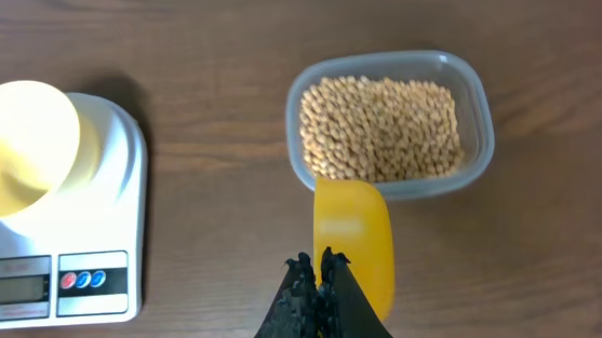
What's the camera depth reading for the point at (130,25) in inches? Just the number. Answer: 16.2
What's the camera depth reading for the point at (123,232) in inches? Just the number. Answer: 12.8
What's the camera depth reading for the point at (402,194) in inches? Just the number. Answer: 10.5
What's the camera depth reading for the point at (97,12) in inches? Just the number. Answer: 16.6
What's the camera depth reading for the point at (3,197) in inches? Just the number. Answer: 12.2
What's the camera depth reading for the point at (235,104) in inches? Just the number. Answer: 14.7
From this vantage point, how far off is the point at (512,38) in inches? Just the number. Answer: 14.5
